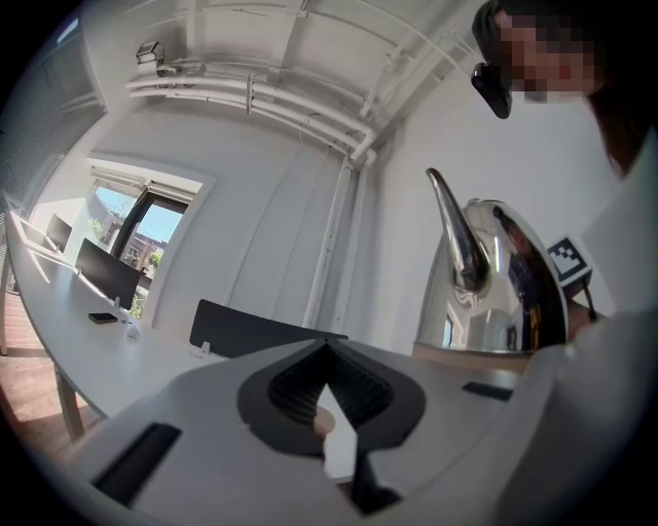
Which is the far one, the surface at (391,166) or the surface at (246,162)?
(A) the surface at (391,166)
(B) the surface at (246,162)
A
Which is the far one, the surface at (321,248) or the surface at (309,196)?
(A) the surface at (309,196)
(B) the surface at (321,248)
A
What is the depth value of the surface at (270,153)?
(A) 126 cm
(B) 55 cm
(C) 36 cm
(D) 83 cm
A
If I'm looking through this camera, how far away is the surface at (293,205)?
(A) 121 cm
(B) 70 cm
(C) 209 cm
A
